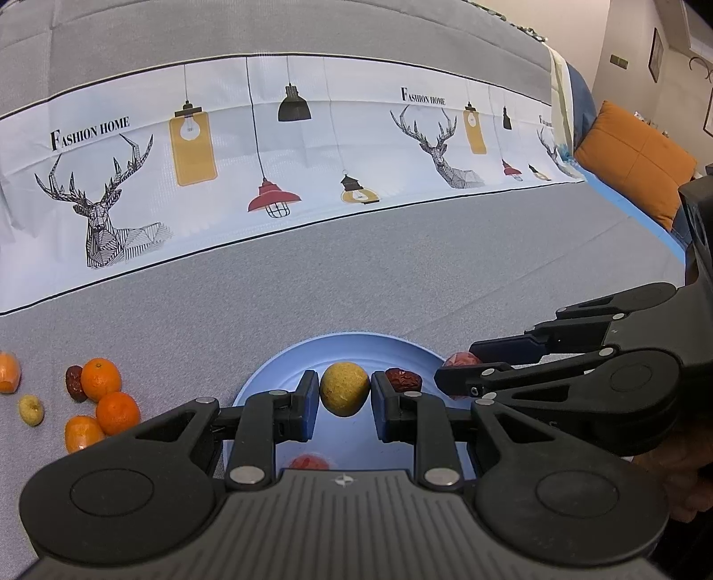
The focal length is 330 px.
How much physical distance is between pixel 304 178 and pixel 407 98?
0.964 ft

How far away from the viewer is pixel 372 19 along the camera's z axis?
1.522 feet

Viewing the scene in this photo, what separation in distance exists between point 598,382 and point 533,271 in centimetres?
39.2

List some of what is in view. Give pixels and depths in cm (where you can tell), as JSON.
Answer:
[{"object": "white printed cloth band", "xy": [268, 147]}, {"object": "small yellow fruit", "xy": [31, 409]}, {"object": "dark red date", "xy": [403, 380], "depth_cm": 25.9}, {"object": "light blue plate", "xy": [357, 346], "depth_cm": 27.9}, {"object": "orange cushion", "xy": [633, 161]}]

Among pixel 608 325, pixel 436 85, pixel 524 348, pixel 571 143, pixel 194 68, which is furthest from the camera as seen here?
pixel 571 143

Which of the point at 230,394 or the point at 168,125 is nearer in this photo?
the point at 230,394

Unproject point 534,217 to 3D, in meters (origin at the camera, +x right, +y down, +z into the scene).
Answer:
(0.378, -0.163, 0.580)

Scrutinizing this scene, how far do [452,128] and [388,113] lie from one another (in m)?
0.18

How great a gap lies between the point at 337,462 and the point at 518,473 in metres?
0.18

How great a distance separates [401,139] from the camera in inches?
22.85

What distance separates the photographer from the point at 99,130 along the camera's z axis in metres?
0.33

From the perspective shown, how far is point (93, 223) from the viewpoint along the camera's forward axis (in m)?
0.35

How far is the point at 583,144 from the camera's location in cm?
105.1

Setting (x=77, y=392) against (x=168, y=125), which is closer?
(x=77, y=392)

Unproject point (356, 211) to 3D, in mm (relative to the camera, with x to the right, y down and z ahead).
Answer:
(13, -127, 478)

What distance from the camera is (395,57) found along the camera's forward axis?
52.2 centimetres

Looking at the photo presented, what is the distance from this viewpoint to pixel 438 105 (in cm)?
61.1

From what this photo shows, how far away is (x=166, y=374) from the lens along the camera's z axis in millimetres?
249
